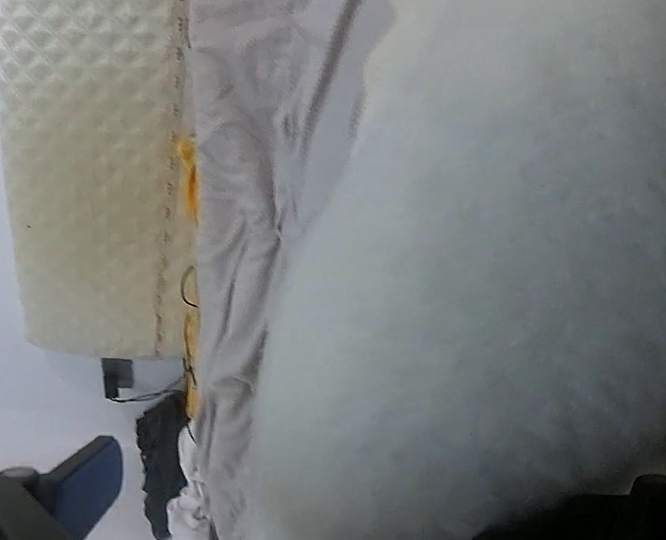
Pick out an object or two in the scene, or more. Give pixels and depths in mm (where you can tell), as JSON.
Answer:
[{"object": "garment", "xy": [564, 224]}, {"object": "cream quilted headboard", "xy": [90, 111], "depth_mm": 969}]

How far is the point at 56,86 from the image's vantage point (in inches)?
36.61

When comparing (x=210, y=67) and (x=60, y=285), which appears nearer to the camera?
(x=210, y=67)

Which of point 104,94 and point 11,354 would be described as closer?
point 104,94

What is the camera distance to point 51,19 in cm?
86.1

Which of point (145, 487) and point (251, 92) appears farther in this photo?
point (145, 487)

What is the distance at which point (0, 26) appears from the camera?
0.85m

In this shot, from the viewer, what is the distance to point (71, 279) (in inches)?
46.11

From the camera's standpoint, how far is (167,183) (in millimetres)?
1074

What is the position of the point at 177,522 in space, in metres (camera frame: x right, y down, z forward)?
(-0.382, 0.634, 1.262)

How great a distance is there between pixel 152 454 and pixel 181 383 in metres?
0.23

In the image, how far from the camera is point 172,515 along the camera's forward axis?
49.77 inches

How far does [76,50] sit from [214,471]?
0.81m

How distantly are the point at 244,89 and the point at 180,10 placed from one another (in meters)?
0.35

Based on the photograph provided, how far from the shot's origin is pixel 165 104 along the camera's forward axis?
0.99 m

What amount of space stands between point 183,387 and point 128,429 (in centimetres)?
30.4

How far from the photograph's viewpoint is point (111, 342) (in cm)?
128.4

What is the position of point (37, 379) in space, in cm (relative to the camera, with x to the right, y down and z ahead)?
(-84.2, 30.6, 141.5)
